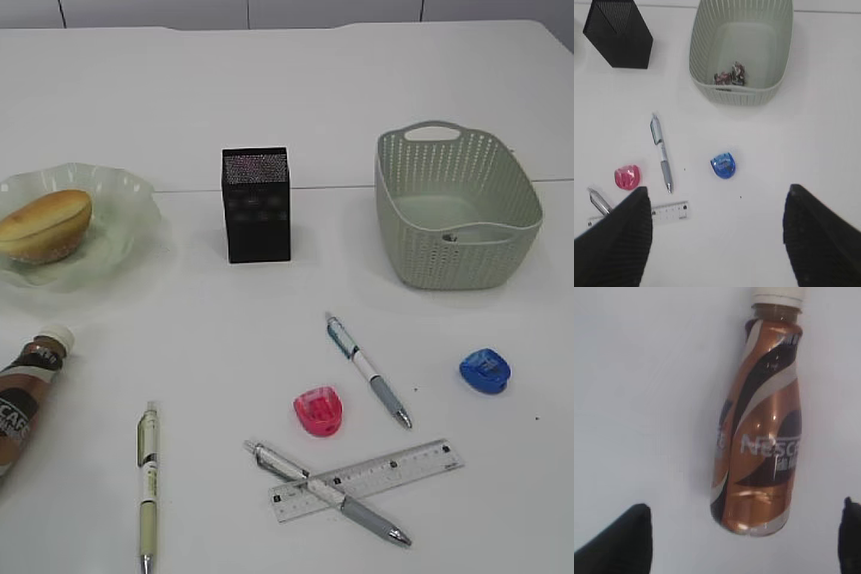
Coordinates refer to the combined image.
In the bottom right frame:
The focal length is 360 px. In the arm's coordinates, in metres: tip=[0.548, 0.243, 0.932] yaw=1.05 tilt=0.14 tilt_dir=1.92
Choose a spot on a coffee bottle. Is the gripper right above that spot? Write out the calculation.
Coffee bottle: pixel (761, 428)
Where the gripper would land: (727, 437)
Gap right in the image ≈ 0.020 m
Gap up in the image ≈ 0.008 m
Image right, in the arm's axes = (cos(yaw), sin(yaw)) = (cos(1.05), sin(1.05)) = (0.498, 0.867)
Image up, in the arm's axes = (-sin(yaw), cos(yaw)) = (-0.867, 0.498)
Move = gap right * image right + gap up * image up = 0.020 * (0.498, 0.867) + 0.008 * (-0.867, 0.498) = (0.003, 0.021) m
Goal = tip + move = (0.548, 0.243) + (0.003, 0.021) = (0.551, 0.264) m
Distance to move = sqrt(0.003^2 + 0.021^2) = 0.021 m
Lined up (within 0.02 m)? 0.021 >= 0.02, so no
